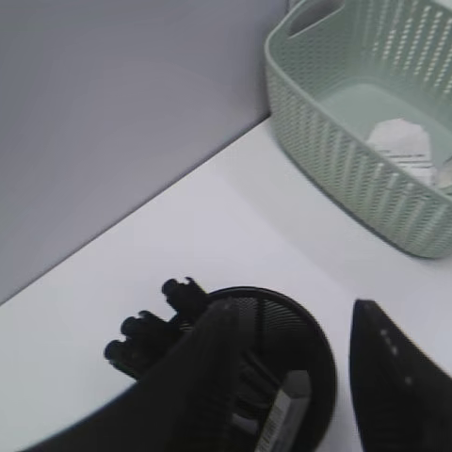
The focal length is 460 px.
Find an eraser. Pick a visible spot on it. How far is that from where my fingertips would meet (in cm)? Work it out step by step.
Where the fingertips would meet: at (295, 346), depth ≈ 12.0 cm
Eraser: at (284, 414), depth ≈ 19.0 cm
Ahead = object depth − fingertip depth = 19.0 − 12.0 = 7.0 cm
Right of the fingertips ≈ -0.3 cm
Down from the fingertips ≈ 4.8 cm
Straight-line distance = √(ahead² + right² + down²) = √(7.0² + (-0.3)² + 4.8²) = 8.5 cm
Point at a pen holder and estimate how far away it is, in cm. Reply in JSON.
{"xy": [308, 330], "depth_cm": 20.8}
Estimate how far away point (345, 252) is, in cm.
33.9
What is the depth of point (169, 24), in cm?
27.6
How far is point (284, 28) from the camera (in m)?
0.35
